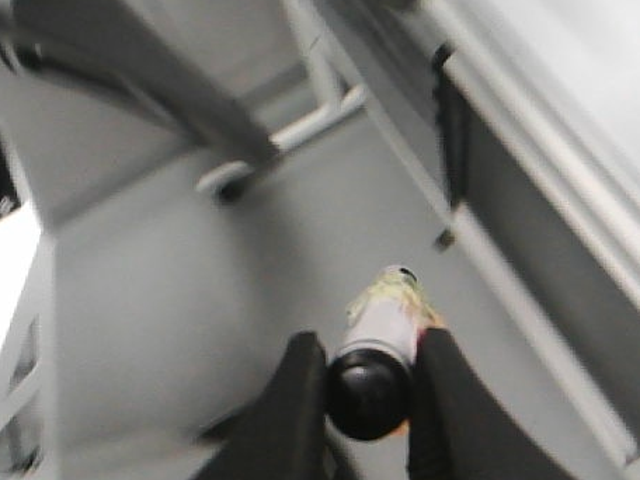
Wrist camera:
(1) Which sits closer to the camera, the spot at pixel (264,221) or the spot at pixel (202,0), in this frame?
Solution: The spot at pixel (202,0).
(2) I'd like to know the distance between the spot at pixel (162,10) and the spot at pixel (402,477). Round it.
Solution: Roughly 80 cm.
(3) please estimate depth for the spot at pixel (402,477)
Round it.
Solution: Roughly 109 cm.
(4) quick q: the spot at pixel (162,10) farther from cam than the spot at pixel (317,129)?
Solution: No.
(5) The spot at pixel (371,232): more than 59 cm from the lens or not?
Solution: Yes.
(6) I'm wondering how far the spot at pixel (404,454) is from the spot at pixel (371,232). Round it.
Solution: Roughly 39 cm.
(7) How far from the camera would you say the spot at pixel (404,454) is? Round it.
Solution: Roughly 110 cm.
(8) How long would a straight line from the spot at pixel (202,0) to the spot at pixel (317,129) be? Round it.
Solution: Roughly 34 cm.
